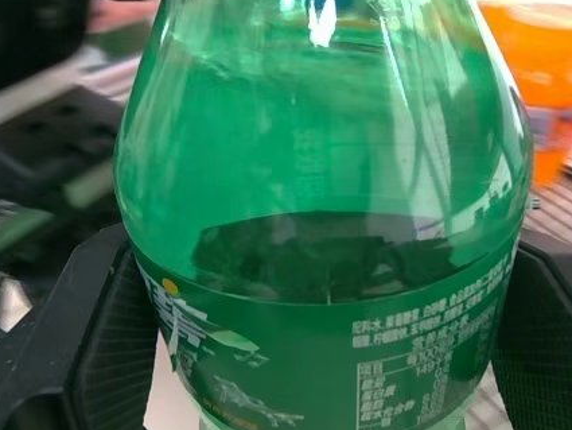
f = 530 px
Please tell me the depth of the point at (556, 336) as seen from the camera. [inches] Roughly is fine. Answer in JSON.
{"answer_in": 3}

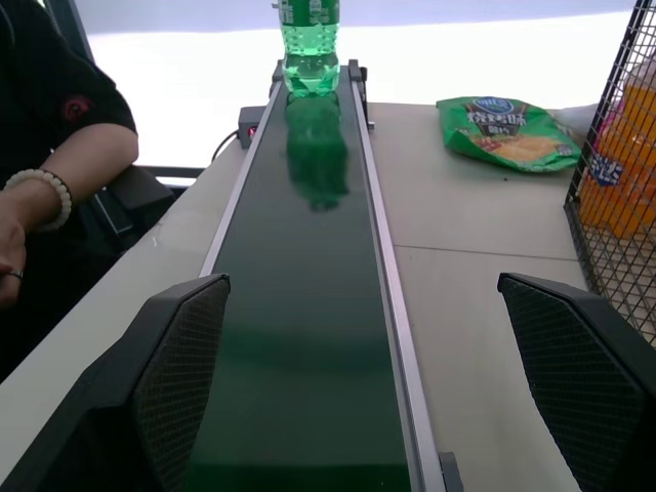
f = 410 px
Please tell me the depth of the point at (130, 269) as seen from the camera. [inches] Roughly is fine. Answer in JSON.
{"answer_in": 13}

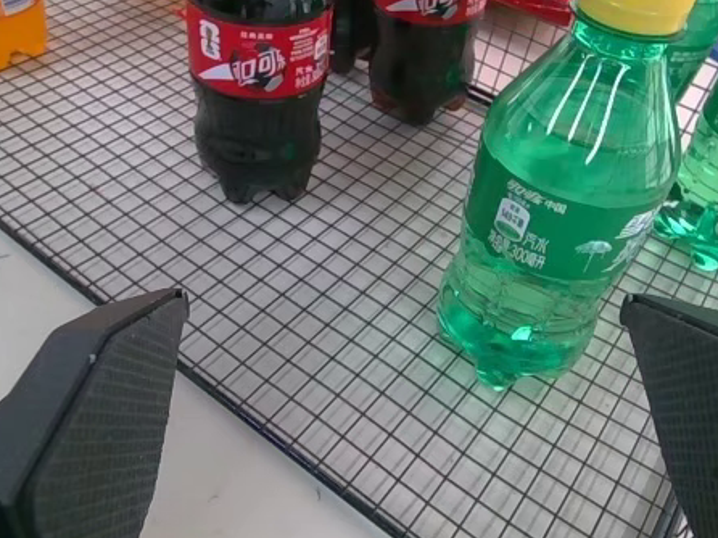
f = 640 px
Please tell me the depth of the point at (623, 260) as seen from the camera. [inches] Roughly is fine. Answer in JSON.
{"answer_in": 8}

